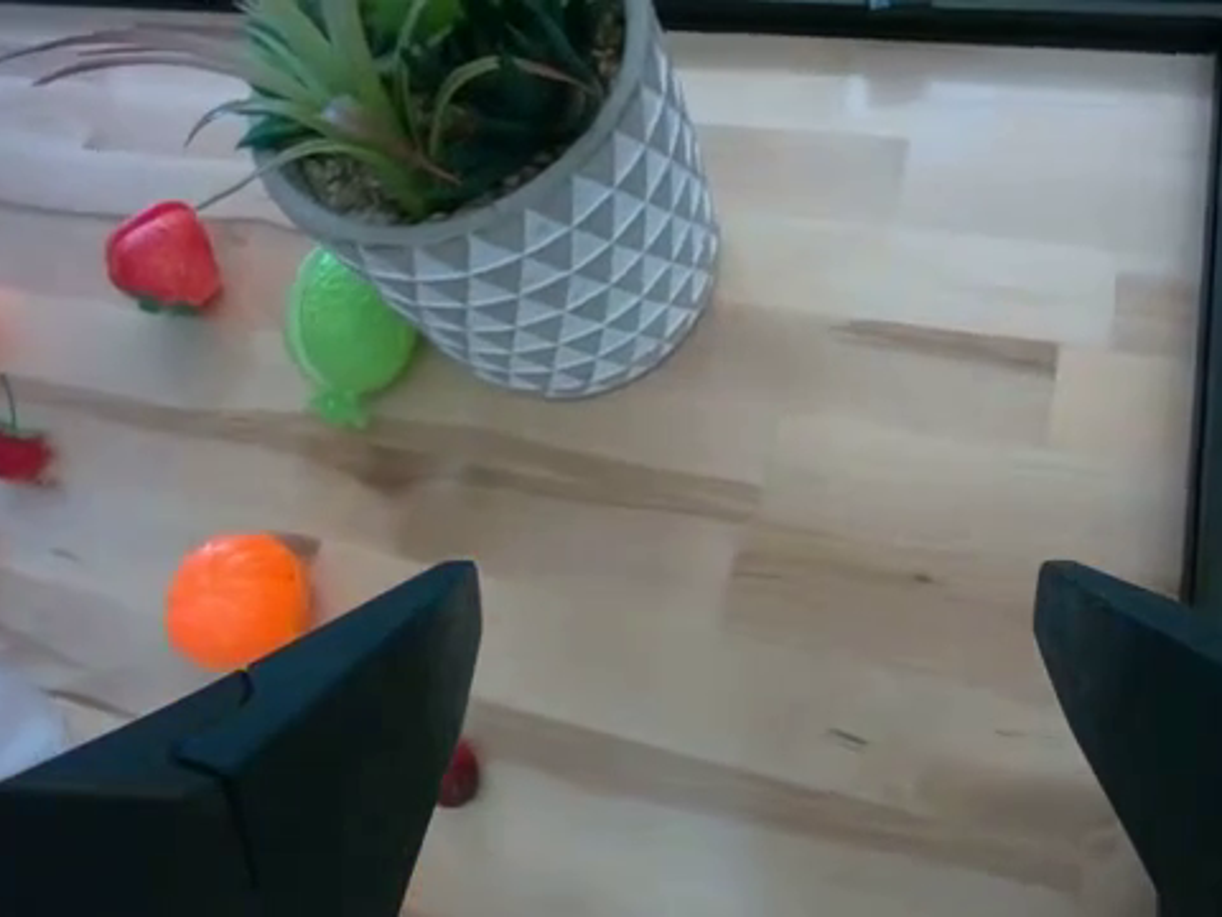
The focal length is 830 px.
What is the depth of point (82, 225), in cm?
43.5
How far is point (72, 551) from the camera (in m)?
0.368
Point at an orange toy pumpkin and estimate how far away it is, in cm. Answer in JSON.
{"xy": [240, 594], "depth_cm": 30.6}
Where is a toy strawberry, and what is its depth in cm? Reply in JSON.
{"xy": [161, 258], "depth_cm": 36.9}
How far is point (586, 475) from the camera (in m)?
0.333
